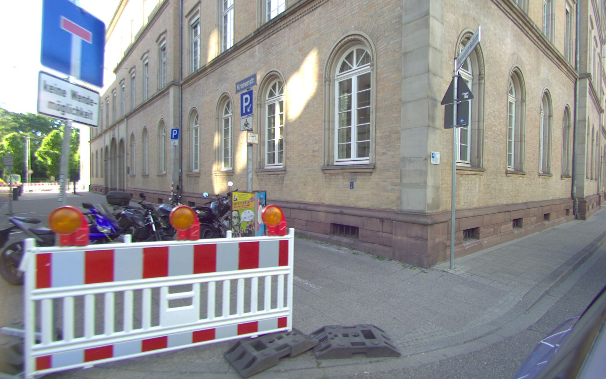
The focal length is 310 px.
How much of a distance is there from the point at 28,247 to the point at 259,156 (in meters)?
6.21

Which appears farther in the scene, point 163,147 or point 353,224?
point 163,147

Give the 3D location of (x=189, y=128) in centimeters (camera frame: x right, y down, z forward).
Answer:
(-504, -256, 1447)

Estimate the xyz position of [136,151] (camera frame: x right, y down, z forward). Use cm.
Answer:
(-1065, -217, 2052)

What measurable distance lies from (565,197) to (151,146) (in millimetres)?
19950

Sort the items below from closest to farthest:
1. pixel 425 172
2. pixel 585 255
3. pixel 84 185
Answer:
1. pixel 425 172
2. pixel 585 255
3. pixel 84 185

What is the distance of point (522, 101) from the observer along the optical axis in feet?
30.0

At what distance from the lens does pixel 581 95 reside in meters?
13.3

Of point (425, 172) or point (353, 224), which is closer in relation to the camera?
point (425, 172)

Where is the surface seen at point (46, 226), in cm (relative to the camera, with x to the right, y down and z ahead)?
(-397, 62, 492)

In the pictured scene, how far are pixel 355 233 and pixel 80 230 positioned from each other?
515cm

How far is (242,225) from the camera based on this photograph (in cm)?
559

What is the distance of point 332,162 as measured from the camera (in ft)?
24.9

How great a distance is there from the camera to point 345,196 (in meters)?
7.13

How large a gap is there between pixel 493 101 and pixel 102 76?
7953 mm

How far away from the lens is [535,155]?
9.73 metres

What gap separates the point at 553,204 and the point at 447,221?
25.6ft

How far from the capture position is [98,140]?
106 ft

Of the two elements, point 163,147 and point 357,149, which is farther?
point 163,147

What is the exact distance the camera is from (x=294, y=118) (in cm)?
846

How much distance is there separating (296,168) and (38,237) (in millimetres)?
5509

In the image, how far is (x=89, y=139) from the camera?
37057 millimetres

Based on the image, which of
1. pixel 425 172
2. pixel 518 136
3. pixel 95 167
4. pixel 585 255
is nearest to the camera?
pixel 425 172
